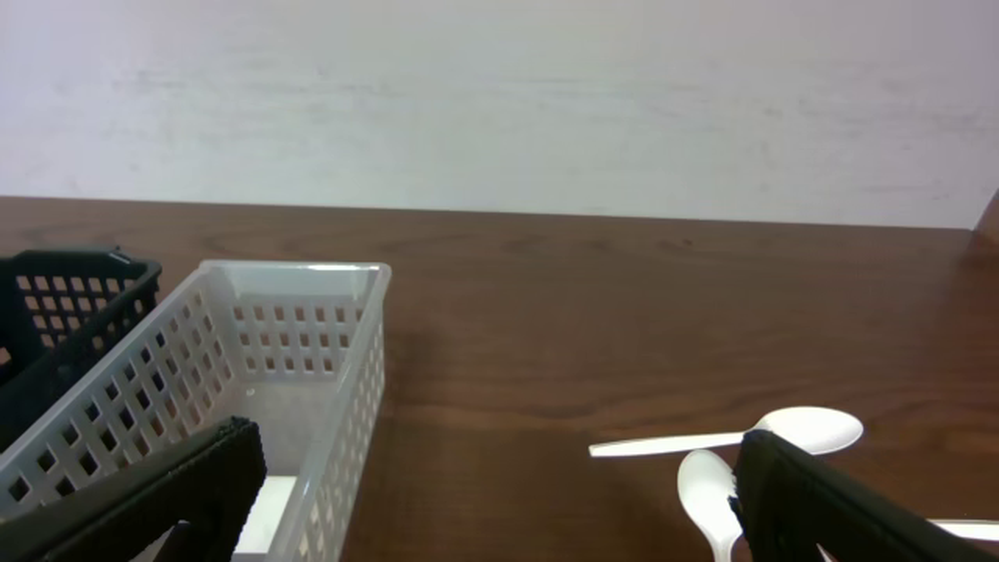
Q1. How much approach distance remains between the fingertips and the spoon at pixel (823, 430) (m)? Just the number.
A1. 0.173

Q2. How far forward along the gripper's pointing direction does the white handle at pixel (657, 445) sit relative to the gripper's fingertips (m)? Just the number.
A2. 0.171

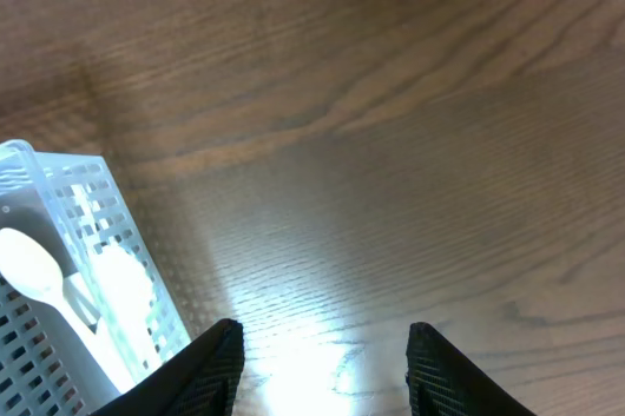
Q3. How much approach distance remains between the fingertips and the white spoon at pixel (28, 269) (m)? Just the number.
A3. 0.174

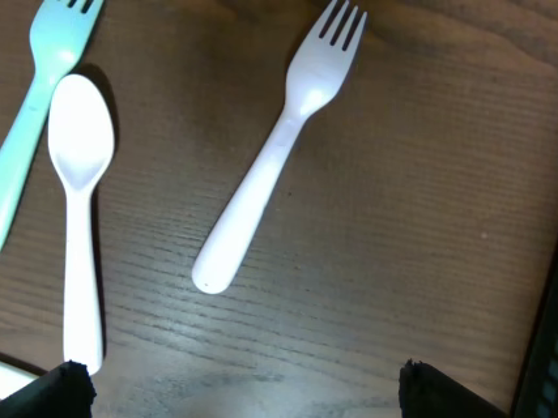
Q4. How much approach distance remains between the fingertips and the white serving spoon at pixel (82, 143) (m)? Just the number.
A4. 0.135

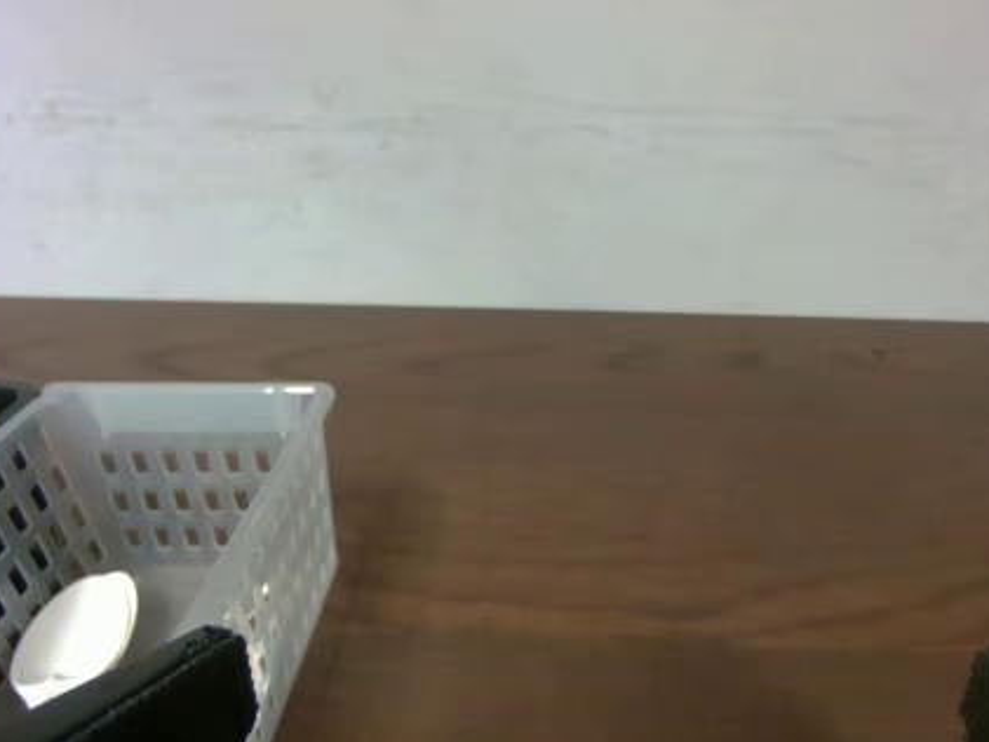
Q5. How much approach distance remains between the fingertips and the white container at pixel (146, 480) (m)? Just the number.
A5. 0.217

